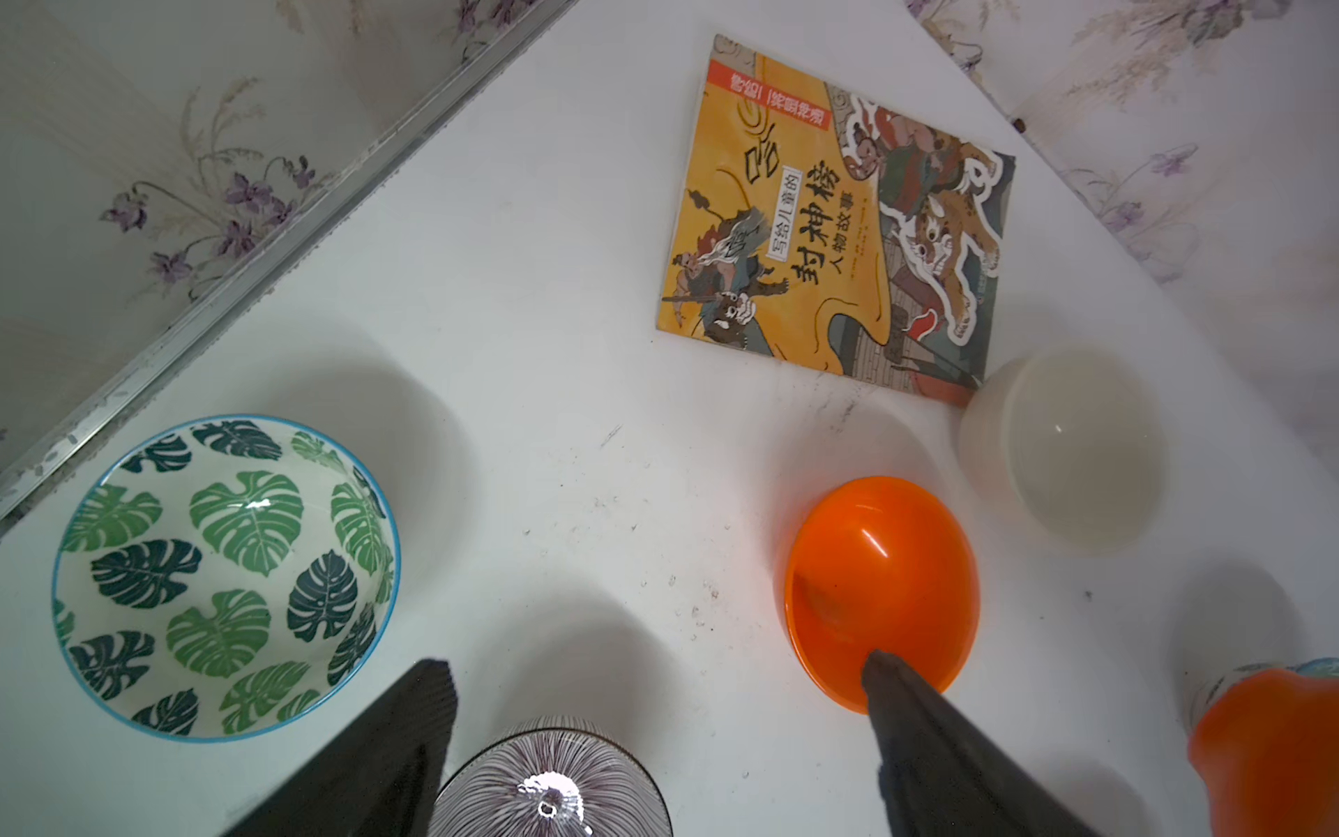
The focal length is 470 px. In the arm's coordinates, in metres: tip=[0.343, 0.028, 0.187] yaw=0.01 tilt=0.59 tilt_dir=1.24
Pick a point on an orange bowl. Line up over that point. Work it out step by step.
Orange bowl: pixel (881, 570)
Going straight down, the gripper lands at: (592, 534)
Error right in the image ≈ 0.167 m
Error up in the image ≈ -0.022 m
Image right, in the arm's axes = (cos(yaw), sin(yaw)) = (cos(0.01), sin(0.01)) = (1.000, 0.010)
Image up, in the arm's axes = (-sin(yaw), cos(yaw)) = (-0.010, 1.000)
Move = error right · image right + error up · image up = 0.167 · (1.000, 0.010) + (-0.022) · (-0.010, 1.000) = (0.167, -0.020) m
Goal = tip + move = (0.343, 0.028) + (0.167, -0.020) = (0.510, 0.008) m
Length of the move = √(0.167² + (-0.020)²) = 0.168 m
Lined up before moving (within 0.02 m)? 0.168 ≥ 0.02, so no
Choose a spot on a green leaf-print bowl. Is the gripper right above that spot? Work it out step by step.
Green leaf-print bowl: pixel (225, 585)
Going straight down, the gripper lands at: (592, 534)
Error right in the image ≈ -0.175 m
Error up in the image ≈ -0.014 m
Image right, in the arm's axes = (cos(yaw), sin(yaw)) = (cos(0.01), sin(0.01)) = (1.000, 0.010)
Image up, in the arm's axes = (-sin(yaw), cos(yaw)) = (-0.010, 1.000)
Move = error right · image right + error up · image up = -0.175 · (1.000, 0.010) + (-0.014) · (-0.010, 1.000) = (-0.175, -0.016) m
Goal = tip + move = (0.343, 0.028) + (-0.175, -0.016) = (0.168, 0.012) m
Length of the move = √((-0.175)² + (-0.016)²) = 0.176 m
Lined up (within 0.02 m)? 0.176 ≥ 0.02, so no
